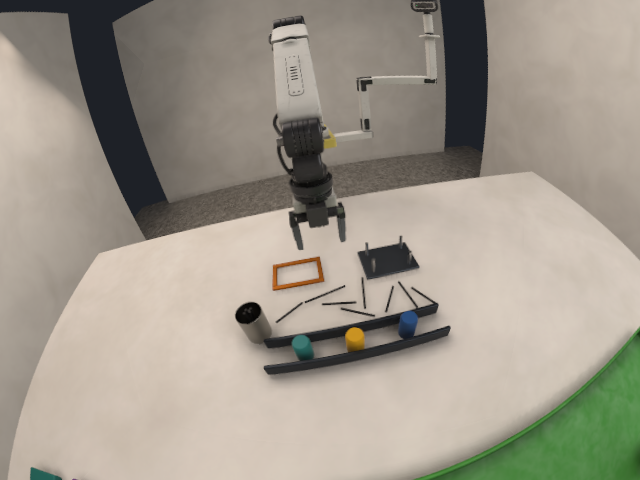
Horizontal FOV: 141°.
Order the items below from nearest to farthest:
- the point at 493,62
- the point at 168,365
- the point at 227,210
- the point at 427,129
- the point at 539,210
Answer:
the point at 168,365
the point at 539,210
the point at 493,62
the point at 227,210
the point at 427,129

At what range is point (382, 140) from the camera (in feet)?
10.29

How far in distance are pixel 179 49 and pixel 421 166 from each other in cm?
323.8

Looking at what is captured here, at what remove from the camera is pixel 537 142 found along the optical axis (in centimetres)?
153.6

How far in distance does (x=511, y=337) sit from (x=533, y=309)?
126mm

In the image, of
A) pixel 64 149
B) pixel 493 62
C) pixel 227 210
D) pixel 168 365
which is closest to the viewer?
pixel 168 365

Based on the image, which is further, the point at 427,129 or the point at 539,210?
the point at 427,129

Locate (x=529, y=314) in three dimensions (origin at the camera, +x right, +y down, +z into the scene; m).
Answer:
(0.545, 0.194, 0.503)

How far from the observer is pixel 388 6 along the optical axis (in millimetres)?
2077

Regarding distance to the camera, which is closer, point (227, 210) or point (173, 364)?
point (173, 364)

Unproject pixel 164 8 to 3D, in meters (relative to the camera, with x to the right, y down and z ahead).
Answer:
(-1.770, -2.635, 1.724)

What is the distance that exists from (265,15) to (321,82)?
105.2cm

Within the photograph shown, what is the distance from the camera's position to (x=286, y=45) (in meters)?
0.38

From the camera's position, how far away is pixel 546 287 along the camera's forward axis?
1.795ft

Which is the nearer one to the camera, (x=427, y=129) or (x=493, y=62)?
(x=493, y=62)

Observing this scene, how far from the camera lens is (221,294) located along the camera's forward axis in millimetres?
736

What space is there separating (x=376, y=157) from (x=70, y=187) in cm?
342.1

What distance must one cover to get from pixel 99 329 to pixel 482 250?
1334 millimetres

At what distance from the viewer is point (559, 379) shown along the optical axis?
34.6 centimetres

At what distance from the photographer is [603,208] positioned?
1007mm

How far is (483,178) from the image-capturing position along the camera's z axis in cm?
108.6

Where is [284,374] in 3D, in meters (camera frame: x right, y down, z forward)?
(-0.078, 0.296, 0.515)

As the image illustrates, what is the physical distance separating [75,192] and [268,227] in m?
1.90
